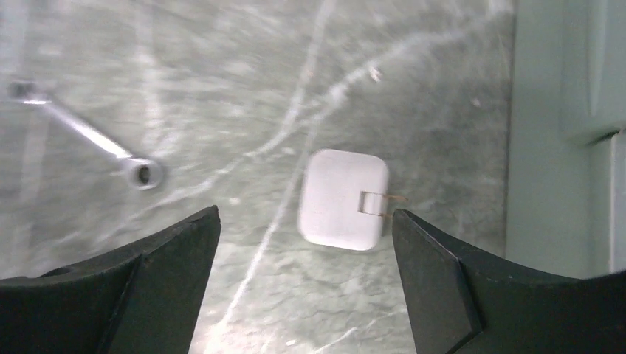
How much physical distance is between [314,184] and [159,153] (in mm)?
122

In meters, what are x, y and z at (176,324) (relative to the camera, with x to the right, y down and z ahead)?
(-0.047, 0.049, 0.105)

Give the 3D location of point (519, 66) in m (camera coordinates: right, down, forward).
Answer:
(0.141, -0.077, 0.223)

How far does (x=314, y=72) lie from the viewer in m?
0.243

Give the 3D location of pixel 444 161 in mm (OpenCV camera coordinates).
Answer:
(91, -11, 232)

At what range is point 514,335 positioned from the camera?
6.0 cm

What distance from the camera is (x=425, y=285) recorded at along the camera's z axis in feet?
0.340

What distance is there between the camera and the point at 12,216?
242 mm

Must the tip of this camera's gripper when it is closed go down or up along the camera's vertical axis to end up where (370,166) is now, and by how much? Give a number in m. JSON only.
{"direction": "up", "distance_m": 0.025}

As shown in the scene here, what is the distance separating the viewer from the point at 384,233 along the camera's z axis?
0.752 feet

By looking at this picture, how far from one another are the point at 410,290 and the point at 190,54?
23.1 centimetres

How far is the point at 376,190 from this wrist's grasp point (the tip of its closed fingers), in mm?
81

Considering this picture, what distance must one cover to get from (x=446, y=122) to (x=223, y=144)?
0.166m

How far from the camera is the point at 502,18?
0.240 meters

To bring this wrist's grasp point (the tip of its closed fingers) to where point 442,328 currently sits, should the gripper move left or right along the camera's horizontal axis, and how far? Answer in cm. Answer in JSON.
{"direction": "right", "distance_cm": 4.1}

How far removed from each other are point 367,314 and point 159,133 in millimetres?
203

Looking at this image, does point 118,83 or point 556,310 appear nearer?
point 556,310

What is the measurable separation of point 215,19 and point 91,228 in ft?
0.613

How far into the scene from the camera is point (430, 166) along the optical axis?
9.14 inches

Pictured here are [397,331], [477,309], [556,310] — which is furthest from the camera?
[397,331]

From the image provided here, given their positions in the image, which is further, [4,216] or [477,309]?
[4,216]

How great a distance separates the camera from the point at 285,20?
0.814 feet

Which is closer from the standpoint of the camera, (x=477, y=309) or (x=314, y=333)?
(x=477, y=309)

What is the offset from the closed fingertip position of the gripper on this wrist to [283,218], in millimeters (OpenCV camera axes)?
(-20, 13, 84)

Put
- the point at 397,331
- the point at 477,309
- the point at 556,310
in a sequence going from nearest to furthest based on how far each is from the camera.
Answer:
the point at 556,310, the point at 477,309, the point at 397,331

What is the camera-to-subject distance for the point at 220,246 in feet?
0.764

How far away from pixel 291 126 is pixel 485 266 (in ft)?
0.598
